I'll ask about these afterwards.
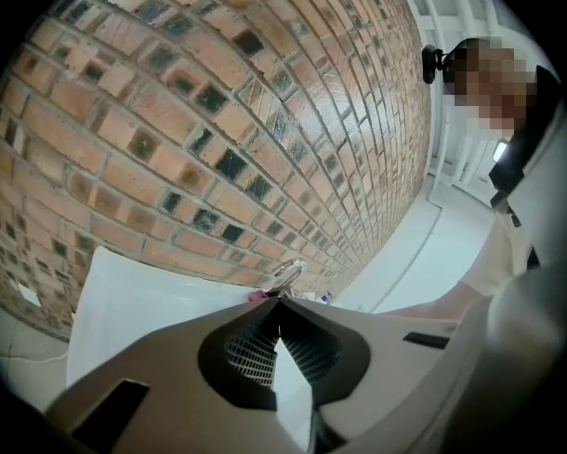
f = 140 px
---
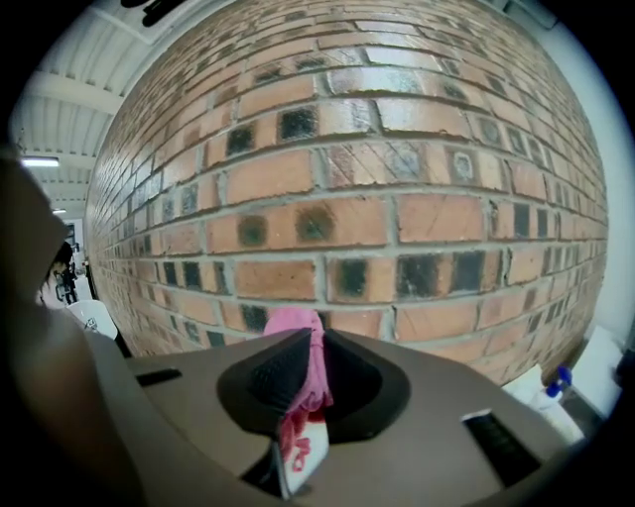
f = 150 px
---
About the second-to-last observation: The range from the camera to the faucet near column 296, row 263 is 37.9 centimeters.
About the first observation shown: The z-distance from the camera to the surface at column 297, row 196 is 36.4 centimeters.
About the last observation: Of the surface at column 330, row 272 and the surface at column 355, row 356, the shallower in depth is the surface at column 355, row 356.
